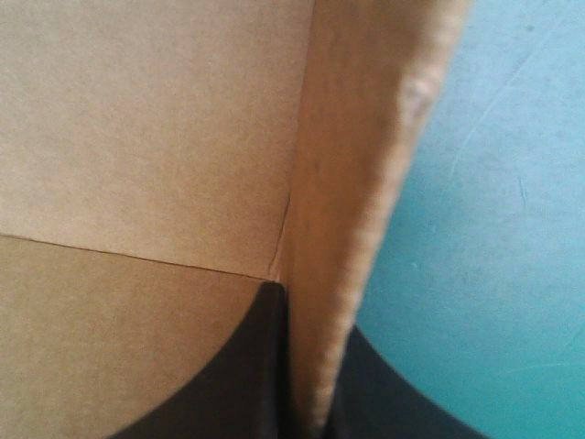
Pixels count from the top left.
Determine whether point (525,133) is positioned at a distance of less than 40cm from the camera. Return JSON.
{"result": true}

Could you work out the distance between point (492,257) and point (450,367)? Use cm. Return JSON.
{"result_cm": 4.7}

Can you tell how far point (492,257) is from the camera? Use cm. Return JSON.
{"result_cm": 17.0}

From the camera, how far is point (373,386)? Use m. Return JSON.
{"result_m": 0.076}

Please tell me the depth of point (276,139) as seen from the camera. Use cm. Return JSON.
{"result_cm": 15.6}

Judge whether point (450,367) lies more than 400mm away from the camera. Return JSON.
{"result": false}

